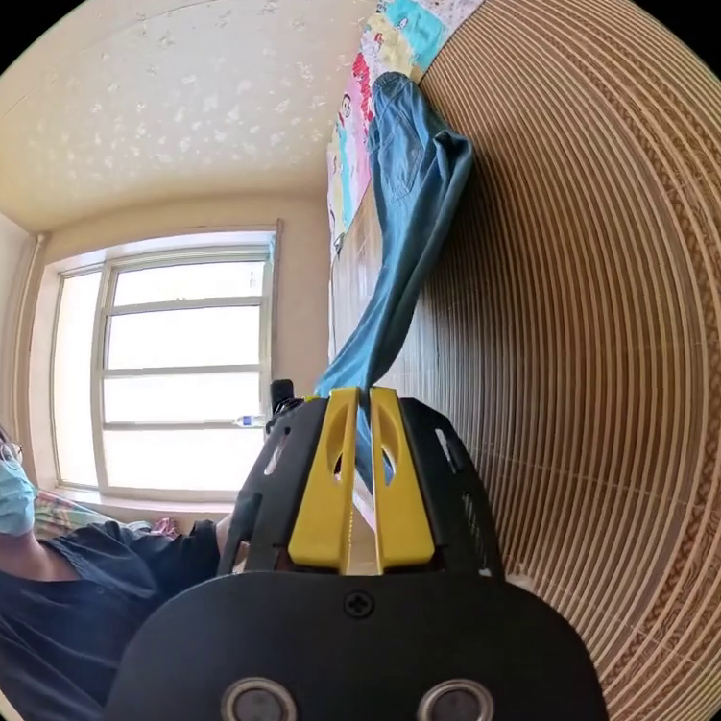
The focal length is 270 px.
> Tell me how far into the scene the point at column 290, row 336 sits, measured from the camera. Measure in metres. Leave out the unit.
1.522
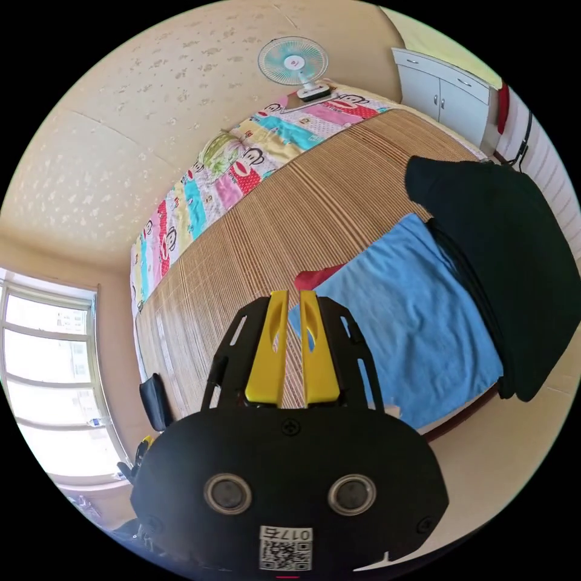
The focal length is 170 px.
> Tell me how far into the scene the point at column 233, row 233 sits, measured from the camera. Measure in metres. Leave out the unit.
0.582
